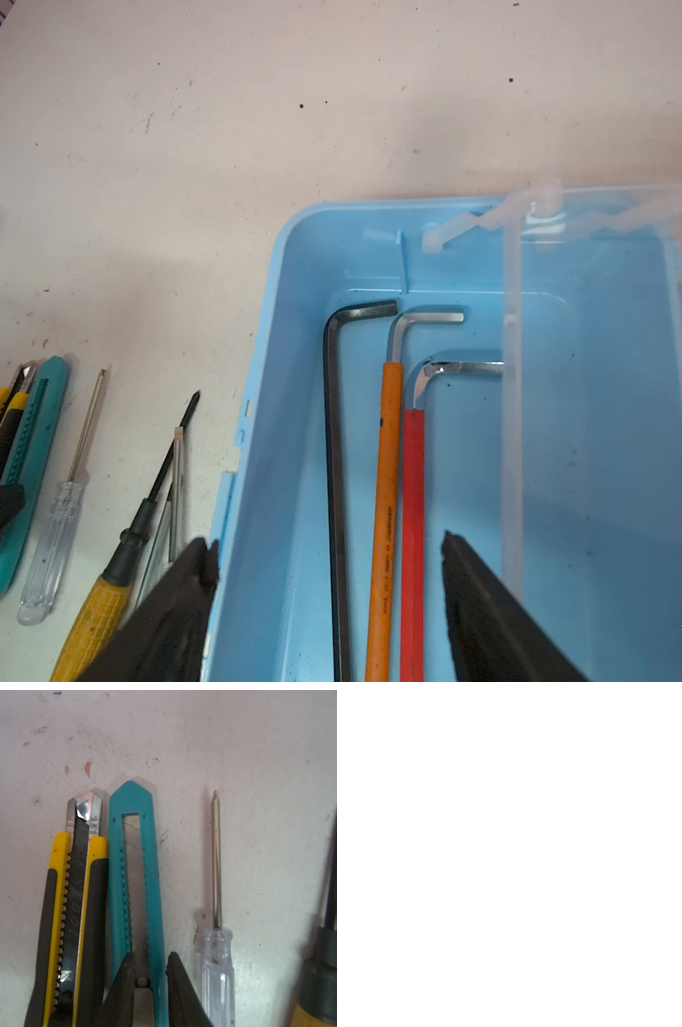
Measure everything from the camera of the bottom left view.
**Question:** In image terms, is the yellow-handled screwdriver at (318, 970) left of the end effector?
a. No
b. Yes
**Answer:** a

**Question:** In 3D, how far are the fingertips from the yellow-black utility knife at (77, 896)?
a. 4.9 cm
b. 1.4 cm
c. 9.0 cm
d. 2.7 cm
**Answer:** a

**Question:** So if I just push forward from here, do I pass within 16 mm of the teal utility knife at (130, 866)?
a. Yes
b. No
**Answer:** b

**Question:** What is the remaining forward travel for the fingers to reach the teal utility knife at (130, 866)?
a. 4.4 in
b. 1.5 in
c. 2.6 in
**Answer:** b

